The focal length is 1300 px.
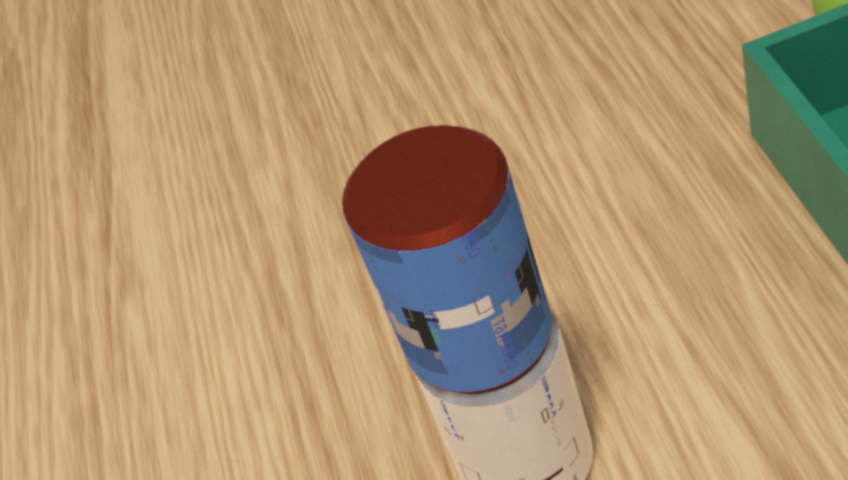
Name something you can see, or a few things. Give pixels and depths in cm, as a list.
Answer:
- can [450, 256]: 53.9 cm

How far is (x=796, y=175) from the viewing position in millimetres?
772

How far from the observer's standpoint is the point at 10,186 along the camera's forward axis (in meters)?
0.994

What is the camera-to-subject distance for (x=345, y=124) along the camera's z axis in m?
0.942

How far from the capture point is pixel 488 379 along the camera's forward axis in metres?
0.600

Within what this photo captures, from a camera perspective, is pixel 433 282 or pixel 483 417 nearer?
pixel 433 282

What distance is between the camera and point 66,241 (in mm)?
934

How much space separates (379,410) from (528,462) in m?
0.137

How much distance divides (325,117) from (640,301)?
30.3cm

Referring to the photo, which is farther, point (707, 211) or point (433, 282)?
point (707, 211)

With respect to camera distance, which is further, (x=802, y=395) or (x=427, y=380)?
(x=802, y=395)

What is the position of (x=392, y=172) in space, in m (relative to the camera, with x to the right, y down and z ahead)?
(-0.014, -0.029, 0.564)

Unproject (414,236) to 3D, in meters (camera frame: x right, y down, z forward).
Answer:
(-0.004, -0.001, 0.535)

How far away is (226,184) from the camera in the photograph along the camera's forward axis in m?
0.931

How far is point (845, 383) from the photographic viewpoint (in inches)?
27.23

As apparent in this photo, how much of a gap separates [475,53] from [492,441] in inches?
15.87

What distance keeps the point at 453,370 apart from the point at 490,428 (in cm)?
4.5

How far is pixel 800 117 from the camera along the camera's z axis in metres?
0.726
